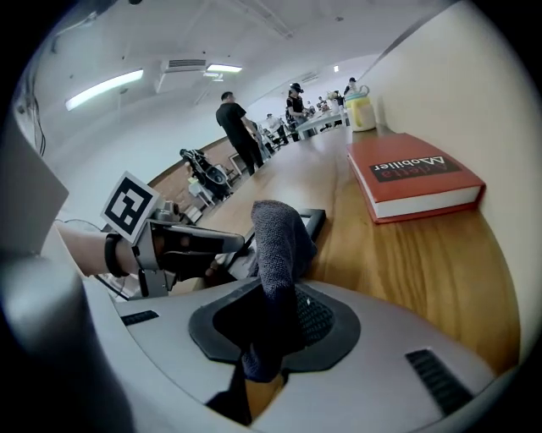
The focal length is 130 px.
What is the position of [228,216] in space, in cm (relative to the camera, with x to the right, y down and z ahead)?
(-13.9, 0.5, 34.5)

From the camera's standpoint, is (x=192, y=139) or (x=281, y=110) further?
(x=281, y=110)

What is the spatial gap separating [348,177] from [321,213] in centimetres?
12.2

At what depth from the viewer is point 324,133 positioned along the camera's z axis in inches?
26.41

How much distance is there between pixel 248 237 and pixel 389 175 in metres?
0.230

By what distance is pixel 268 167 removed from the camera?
0.542 meters

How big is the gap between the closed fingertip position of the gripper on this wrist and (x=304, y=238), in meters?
0.047

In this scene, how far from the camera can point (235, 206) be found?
37.4 centimetres

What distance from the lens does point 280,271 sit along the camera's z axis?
87 mm

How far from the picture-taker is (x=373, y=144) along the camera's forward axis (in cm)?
22.6

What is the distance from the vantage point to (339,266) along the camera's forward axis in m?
0.121

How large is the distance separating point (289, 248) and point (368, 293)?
0.276 feet

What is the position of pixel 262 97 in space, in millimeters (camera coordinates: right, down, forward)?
(-541, -4323, 3724)

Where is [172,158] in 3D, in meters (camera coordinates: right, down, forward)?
(-2.563, -1.359, 2.439)

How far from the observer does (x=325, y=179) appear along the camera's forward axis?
264 millimetres

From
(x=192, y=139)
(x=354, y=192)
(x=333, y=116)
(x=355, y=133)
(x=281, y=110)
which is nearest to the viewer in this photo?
(x=354, y=192)

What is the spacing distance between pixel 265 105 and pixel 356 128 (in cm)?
516.1

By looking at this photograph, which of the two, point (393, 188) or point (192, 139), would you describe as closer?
point (393, 188)

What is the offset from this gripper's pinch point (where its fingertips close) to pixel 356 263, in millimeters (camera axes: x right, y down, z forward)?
(88, -2, 7)

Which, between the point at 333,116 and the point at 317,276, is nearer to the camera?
the point at 317,276

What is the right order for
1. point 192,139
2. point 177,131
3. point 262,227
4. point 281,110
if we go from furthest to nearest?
point 281,110 → point 192,139 → point 177,131 → point 262,227

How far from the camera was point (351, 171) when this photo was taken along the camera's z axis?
9.64 inches

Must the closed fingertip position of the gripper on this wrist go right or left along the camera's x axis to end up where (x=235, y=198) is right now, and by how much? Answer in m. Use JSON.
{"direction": "left", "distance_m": 0.138}

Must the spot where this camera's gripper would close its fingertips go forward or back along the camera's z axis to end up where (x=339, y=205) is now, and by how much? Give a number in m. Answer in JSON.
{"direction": "forward", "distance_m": 0.082}

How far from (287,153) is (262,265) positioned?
0.626m

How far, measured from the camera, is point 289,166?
1.444 ft

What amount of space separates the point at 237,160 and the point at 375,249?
4642 mm
